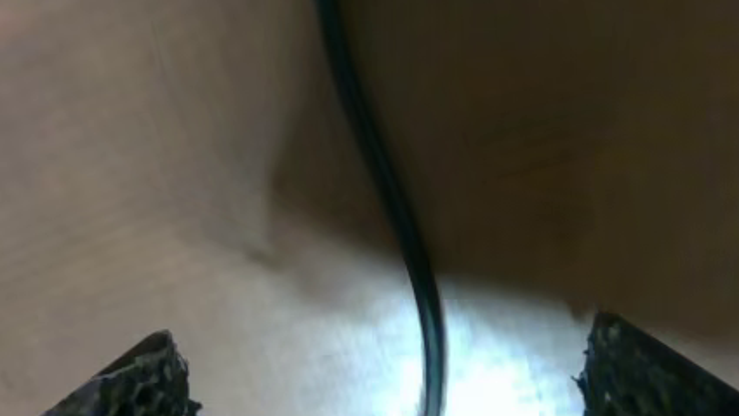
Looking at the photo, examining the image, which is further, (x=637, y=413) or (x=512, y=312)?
(x=512, y=312)

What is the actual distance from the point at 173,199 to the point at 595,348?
0.324 ft

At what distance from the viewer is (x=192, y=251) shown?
134 mm

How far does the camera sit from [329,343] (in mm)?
131

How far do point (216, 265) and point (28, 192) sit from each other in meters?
0.05

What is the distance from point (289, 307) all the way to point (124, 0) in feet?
0.26

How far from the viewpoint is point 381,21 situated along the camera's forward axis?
115mm

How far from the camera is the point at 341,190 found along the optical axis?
12.4 centimetres

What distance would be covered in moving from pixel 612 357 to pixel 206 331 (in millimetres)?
90

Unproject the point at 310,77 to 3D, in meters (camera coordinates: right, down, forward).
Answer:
(-0.013, -0.028, 0.121)

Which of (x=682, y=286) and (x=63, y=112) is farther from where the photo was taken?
(x=63, y=112)

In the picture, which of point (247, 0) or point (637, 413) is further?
point (247, 0)

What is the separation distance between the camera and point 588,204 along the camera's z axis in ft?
0.37

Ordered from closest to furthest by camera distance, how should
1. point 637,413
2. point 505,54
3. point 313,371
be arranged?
point 637,413
point 505,54
point 313,371

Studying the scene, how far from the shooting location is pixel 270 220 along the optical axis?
0.422 feet

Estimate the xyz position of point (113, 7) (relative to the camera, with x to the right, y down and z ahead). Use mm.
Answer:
(-60, -47, 128)

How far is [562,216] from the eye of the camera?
0.377 ft

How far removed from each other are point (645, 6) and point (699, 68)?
1.6 cm

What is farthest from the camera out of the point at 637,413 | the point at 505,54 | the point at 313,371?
the point at 313,371

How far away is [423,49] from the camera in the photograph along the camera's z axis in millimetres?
115

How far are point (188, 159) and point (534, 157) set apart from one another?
77mm

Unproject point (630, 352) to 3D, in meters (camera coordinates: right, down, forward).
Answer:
(0.039, 0.022, 0.087)

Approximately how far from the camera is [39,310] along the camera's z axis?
5.78 inches
